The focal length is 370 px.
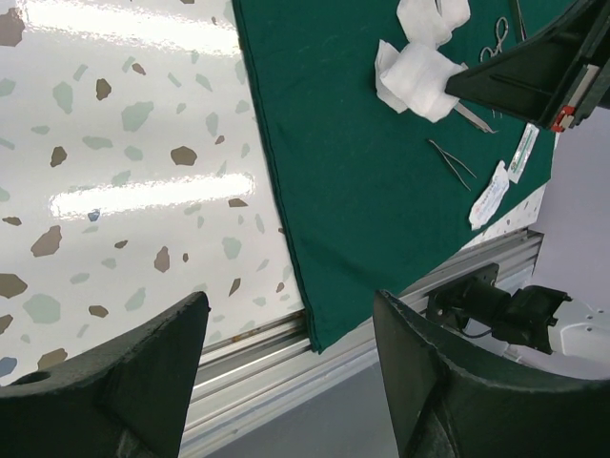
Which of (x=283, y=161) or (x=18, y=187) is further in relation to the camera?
(x=283, y=161)

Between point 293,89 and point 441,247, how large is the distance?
33.3 centimetres

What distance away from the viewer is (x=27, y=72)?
0.657ft

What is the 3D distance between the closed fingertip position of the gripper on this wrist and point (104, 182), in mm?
166

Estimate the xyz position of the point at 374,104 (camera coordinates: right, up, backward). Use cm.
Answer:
(6.2, 12.6, -36.5)

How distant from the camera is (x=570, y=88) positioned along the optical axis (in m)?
0.265

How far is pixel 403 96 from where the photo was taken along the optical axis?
0.336 m

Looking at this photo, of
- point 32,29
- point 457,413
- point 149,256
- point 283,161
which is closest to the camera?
point 457,413

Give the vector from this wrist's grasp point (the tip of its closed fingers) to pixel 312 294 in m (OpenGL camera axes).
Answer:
(0.009, -0.039, -0.234)

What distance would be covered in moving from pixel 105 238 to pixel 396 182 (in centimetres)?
30.1

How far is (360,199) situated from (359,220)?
0.078ft

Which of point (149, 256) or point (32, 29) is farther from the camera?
point (149, 256)

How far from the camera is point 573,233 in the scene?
734 millimetres

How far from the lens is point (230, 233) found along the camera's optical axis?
31.1cm

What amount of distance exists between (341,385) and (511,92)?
1.243 ft

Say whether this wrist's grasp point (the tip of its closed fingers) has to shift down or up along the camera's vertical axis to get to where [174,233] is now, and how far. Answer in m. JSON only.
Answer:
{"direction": "up", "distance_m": 0.024}

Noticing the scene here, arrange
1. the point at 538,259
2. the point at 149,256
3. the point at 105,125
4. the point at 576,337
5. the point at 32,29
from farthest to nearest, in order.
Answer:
1. the point at 538,259
2. the point at 576,337
3. the point at 149,256
4. the point at 105,125
5. the point at 32,29

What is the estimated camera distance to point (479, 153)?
1.706 feet

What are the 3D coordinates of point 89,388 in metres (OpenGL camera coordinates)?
(-0.040, -0.028, -0.066)

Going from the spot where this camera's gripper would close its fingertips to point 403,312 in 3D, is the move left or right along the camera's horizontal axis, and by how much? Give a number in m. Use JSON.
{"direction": "right", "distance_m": 0.037}

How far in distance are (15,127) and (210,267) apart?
15.9cm

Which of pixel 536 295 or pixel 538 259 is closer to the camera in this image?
pixel 536 295

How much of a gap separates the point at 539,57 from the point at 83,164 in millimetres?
333

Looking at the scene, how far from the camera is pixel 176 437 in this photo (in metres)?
0.111

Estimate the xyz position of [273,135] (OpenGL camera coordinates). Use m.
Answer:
(-0.031, 0.079, -0.301)

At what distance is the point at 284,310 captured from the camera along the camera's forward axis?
37.8 centimetres

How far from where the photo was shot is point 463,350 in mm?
85
